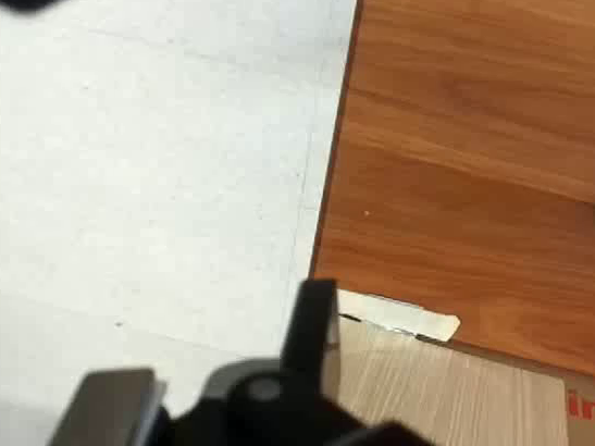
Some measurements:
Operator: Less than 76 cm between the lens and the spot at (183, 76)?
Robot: no
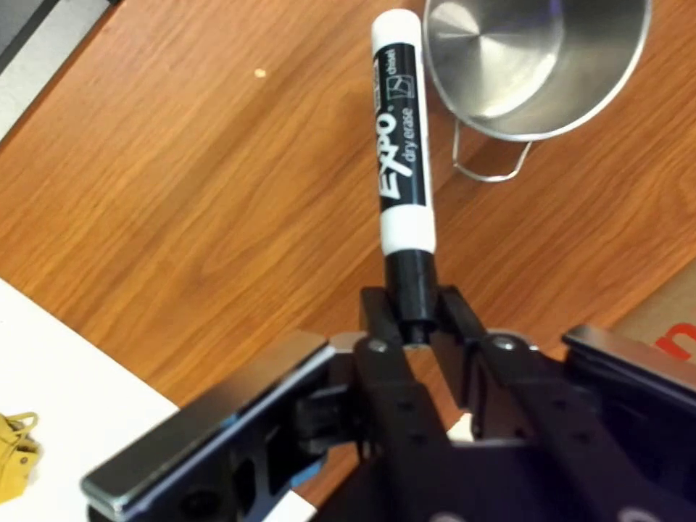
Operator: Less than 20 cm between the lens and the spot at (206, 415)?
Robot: yes
